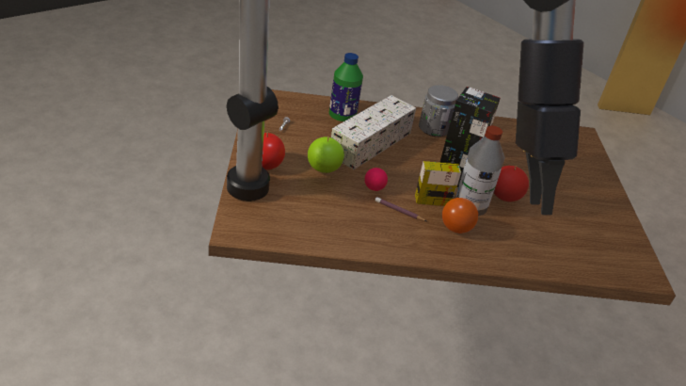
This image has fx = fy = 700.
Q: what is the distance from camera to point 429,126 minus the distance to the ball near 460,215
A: About 0.3 metres.
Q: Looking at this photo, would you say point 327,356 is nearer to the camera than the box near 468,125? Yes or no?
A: no
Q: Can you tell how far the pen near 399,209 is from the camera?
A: Close to 1.3 metres.
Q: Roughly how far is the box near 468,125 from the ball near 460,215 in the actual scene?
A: They're about 0.2 metres apart.
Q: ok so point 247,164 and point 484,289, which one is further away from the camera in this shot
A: point 484,289
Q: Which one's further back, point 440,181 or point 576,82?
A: I'd go with point 440,181.
